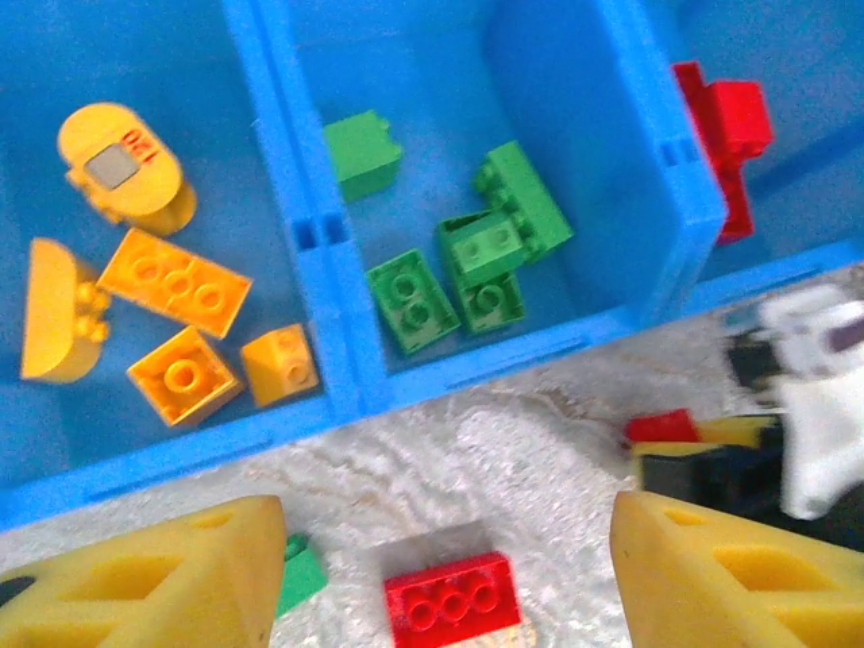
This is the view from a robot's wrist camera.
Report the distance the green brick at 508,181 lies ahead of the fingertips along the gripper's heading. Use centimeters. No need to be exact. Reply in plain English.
Only counting the approach direction, the green brick at 508,181 is forward of the fingertip plane by 23 centimeters.

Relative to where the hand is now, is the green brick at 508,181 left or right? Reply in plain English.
Relative to the end effector, the green brick at 508,181 falls on the right.

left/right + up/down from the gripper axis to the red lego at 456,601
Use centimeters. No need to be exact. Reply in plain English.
The sideways and vertical offset from the gripper's axis to the red lego at 456,601 is 1 centimeter right and 16 centimeters down.

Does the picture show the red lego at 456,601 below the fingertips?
Yes.

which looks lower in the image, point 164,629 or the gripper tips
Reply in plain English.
In the image, point 164,629 appears lower than the gripper tips.

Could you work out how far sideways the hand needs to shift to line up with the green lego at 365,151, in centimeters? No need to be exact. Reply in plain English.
With respect to the gripper tips, the lateral displacement of the green lego at 365,151 is 4 centimeters left.

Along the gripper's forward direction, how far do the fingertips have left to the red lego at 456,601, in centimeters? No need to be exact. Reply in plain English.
Only counting the approach direction, the red lego at 456,601 is forward of the fingertip plane by 11 centimeters.

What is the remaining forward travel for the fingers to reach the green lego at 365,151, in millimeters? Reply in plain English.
Looking down the gripper's axis, the fingertips are behind the green lego at 365,151 by 221 millimeters.

